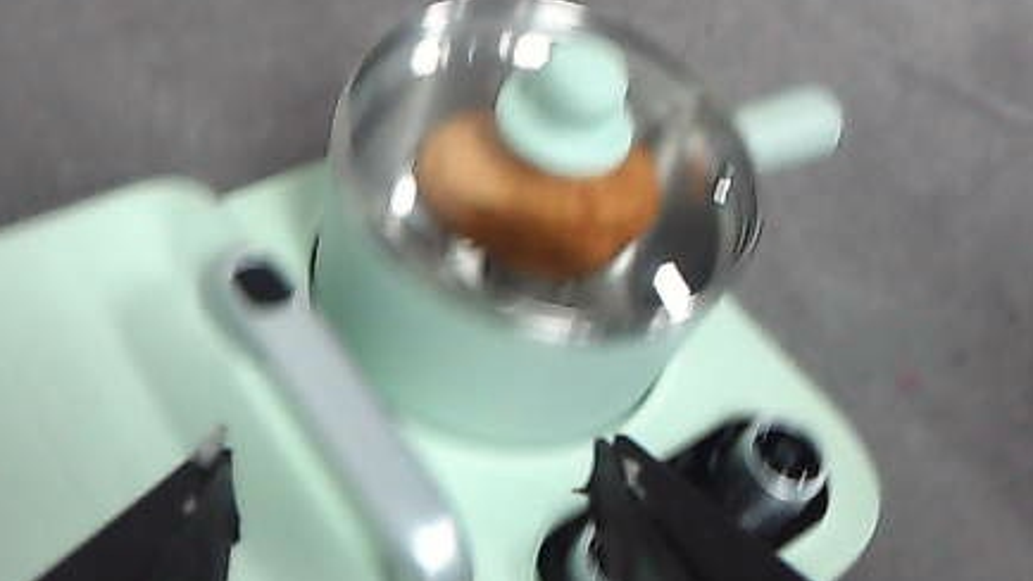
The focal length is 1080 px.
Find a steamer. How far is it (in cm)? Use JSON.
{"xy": [472, 346], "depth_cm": 36.0}
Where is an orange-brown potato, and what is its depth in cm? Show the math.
Pixel: (531, 194)
Edge pixels: (415, 178), (653, 224)
Apparent size = √((653 − 415)² + (224 − 178)²) = 242 px
Real size ≈ 9.4 cm
Depth = focal length × real size / apparent size = 1080 × 9.4 / 242 = 42.0 cm
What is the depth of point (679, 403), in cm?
44.4
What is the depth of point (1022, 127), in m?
0.683
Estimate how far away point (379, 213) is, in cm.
36.1
